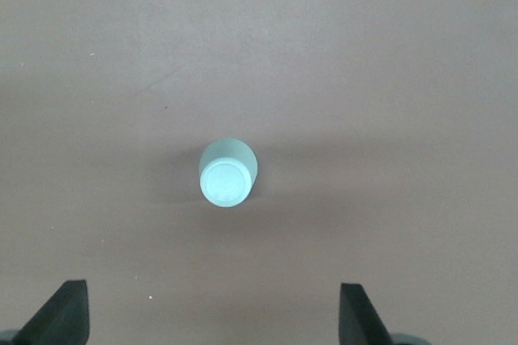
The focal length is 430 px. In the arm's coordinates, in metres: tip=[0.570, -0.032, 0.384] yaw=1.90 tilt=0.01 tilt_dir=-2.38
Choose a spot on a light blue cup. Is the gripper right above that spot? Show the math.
Light blue cup: at (228, 160)
Where the gripper would land: (235, 162)
Offset right in the picture ≈ -0.007 m
Offset up in the picture ≈ 0.001 m
Picture right, in the arm's axes = (cos(yaw), sin(yaw)) = (cos(1.90), sin(1.90)) = (-0.323, 0.946)
Picture up, in the arm's axes = (-sin(yaw), cos(yaw)) = (-0.946, -0.323)
Move = offset right * picture right + offset up * picture up = -0.007 * (-0.323, 0.946) + 0.001 * (-0.946, -0.323) = (0.001, -0.007) m
Target = tip + move = (0.570, -0.032) + (0.001, -0.007) = (0.571, -0.039) m
Distance to move = sqrt(0.001^2 + (-0.007)^2) = 0.007 m
Lined up (within 0.02 m)? 0.007 < 0.02, so yes
